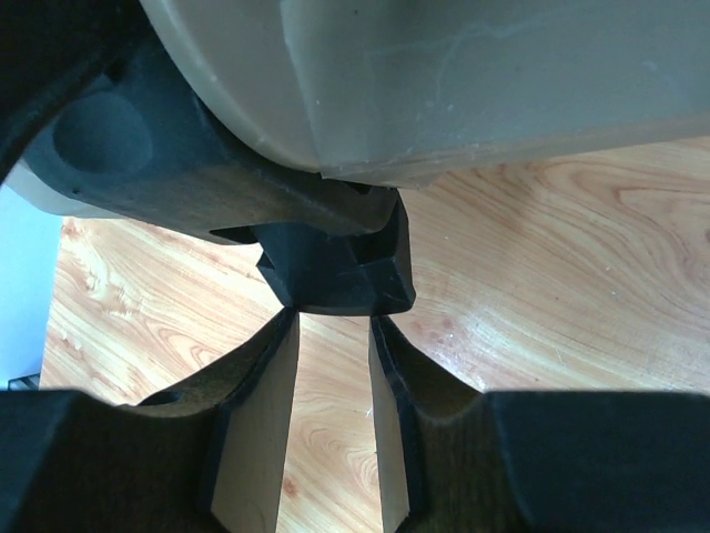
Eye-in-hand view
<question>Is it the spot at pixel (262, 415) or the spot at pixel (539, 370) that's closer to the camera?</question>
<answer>The spot at pixel (262, 415)</answer>
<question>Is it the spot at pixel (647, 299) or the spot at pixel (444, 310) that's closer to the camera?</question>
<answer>The spot at pixel (647, 299)</answer>
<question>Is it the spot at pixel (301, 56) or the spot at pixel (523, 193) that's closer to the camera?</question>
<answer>The spot at pixel (301, 56)</answer>
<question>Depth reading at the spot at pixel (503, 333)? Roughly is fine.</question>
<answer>0.24 metres</answer>
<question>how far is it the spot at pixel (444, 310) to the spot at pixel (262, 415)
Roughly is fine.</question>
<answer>0.17 metres</answer>
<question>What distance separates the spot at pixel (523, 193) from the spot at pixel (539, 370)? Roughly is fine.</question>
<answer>0.09 metres</answer>
